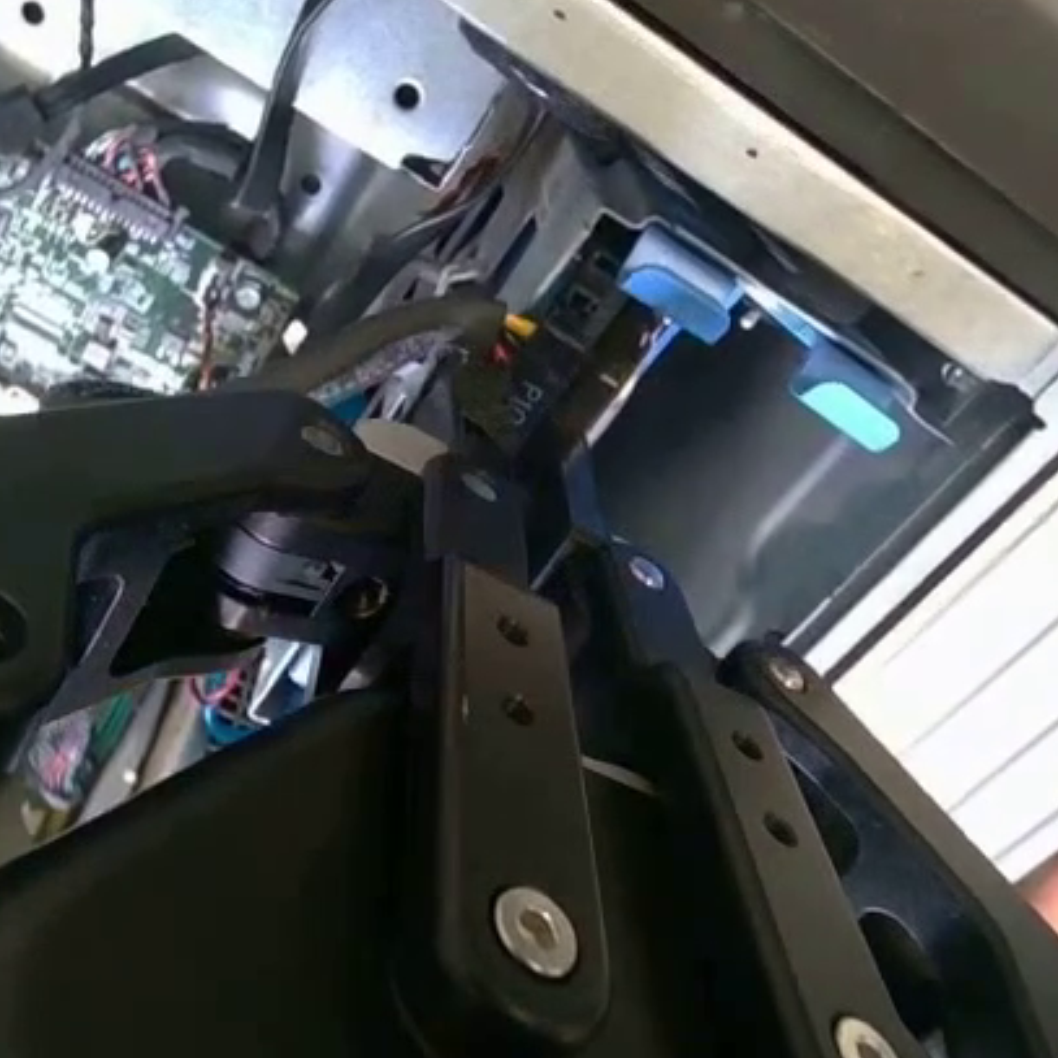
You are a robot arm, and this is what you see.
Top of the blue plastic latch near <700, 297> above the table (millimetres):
156
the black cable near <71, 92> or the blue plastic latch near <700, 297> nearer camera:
blue plastic latch
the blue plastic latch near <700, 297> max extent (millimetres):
17
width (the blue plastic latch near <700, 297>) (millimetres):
10
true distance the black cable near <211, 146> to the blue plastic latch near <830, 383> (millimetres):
180
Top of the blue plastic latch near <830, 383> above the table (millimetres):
158
